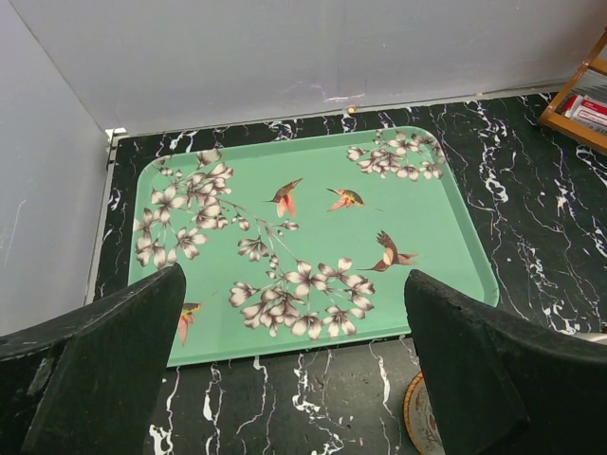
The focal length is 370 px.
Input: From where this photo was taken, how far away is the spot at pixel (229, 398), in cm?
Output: About 41.0cm
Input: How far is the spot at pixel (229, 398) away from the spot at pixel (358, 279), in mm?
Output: About 204mm
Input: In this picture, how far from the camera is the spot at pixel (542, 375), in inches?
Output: About 2.5in
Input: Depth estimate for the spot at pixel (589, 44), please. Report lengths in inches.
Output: About 23.1in
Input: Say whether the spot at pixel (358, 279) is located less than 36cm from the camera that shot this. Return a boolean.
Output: False
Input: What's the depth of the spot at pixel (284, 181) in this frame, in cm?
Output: About 54.4cm
